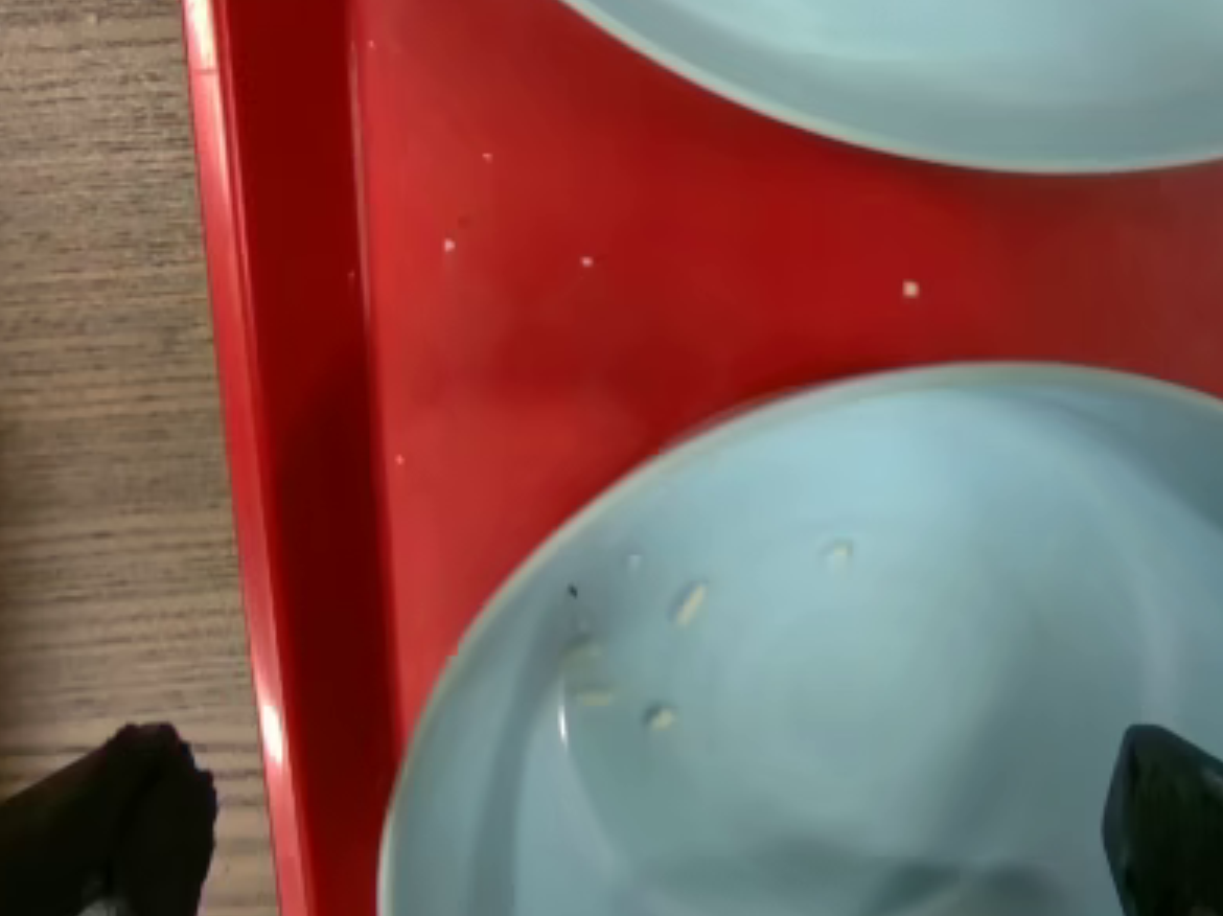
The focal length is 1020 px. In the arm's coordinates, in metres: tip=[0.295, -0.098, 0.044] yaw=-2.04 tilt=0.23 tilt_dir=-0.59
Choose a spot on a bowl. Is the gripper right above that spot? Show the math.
Bowl: pixel (801, 682)
Going straight down, the gripper lands at: (643, 581)
Error right in the picture ≈ 0.023 m
Error up in the picture ≈ -0.016 m
Picture right, in the arm's axes = (cos(yaw), sin(yaw)) = (cos(-2.04), sin(-2.04)) = (-0.452, -0.892)
Picture up, in the arm's axes = (-sin(yaw), cos(yaw)) = (0.892, -0.452)
Move = error right × picture right + error up × picture up = 0.023 × (-0.452, -0.892) + (-0.016) × (0.892, -0.452) = (-0.025, -0.013) m
Target = tip + move = (0.295, -0.098) + (-0.025, -0.013) = (0.270, -0.111) m
Distance to move = √((-0.025)² + (-0.013)²) = 0.028 m
Lined up (within 0.02 m)? 0.028 ≥ 0.02, so no
